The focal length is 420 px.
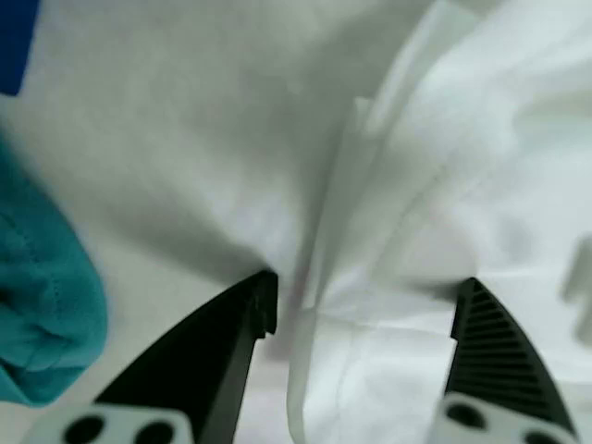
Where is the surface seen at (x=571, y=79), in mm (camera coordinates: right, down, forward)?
(57, -30, 87)

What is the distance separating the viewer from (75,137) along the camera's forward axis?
0.088 meters

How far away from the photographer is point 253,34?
7.8 cm

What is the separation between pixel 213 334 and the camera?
0.320 ft

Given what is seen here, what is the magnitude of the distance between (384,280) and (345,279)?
11mm

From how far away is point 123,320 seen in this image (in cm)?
12.3

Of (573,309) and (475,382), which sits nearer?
(475,382)

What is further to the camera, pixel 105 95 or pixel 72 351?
pixel 72 351

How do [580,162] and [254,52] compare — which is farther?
[580,162]

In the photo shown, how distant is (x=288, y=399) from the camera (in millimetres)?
150

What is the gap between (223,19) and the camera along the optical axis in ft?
0.251

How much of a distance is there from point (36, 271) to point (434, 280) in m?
0.107

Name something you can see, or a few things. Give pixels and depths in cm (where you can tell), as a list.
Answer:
- blue shirt [14,37]: 7.2 cm
- teal shirt [41,314]: 11.5 cm
- white shirt [462,166]

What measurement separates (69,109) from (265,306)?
0.066m

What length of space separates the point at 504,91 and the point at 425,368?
0.095m

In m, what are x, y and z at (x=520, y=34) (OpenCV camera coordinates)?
(0.044, -0.036, 0.081)

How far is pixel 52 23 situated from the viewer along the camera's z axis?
7.6 cm

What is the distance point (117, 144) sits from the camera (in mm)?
90
